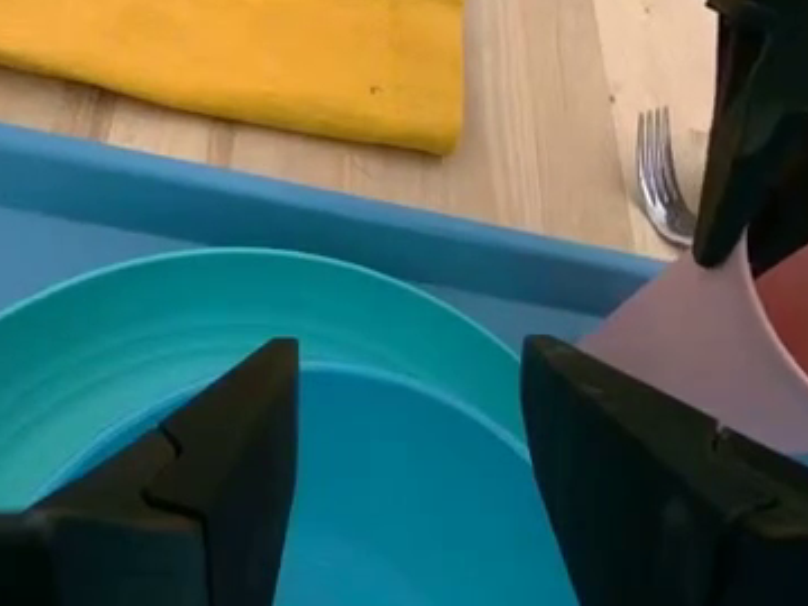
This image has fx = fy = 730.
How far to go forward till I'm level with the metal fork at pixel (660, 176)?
about 24.6 centimetres

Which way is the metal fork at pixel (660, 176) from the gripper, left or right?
right

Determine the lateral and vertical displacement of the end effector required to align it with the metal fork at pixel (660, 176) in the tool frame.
right 14.6 centimetres, down 4.0 centimetres

